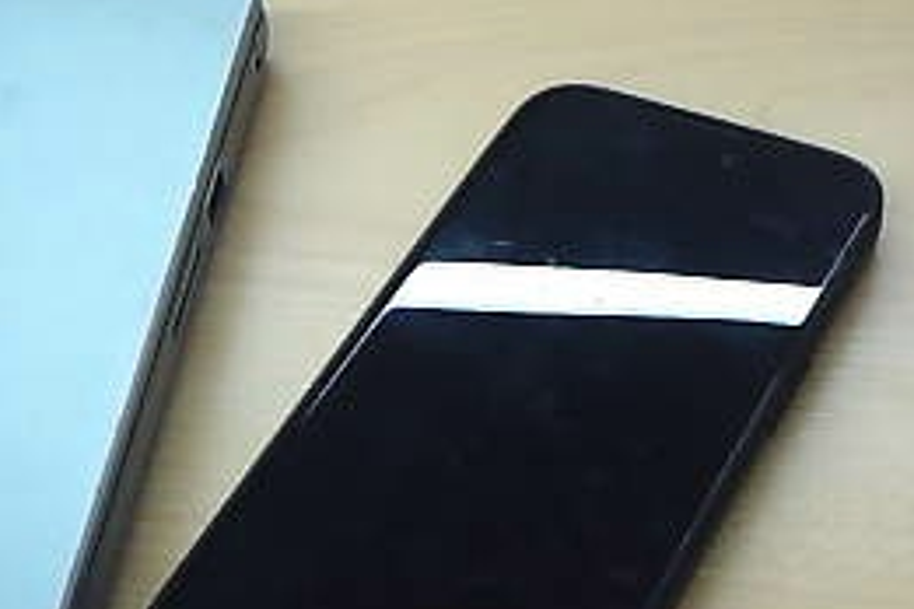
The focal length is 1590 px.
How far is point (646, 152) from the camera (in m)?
0.333
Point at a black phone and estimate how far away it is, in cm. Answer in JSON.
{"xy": [428, 593], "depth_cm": 27.5}
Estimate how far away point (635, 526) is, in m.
0.276
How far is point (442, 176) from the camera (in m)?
0.356
